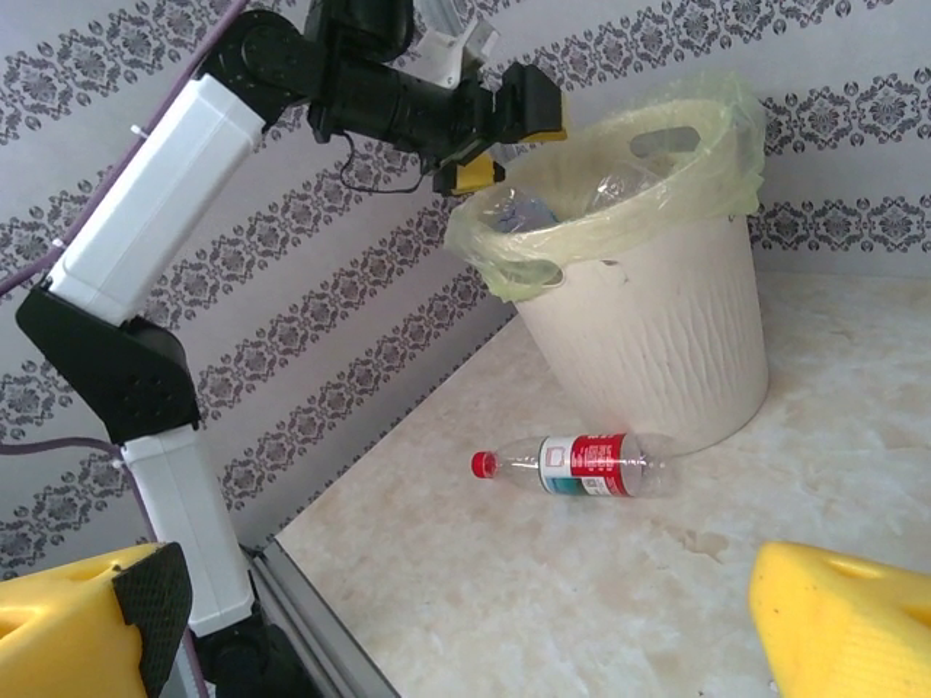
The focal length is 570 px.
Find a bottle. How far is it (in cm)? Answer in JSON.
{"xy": [602, 466], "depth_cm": 56.9}
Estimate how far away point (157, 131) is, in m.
0.382
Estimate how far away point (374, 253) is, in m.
0.910
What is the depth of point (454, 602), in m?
0.588
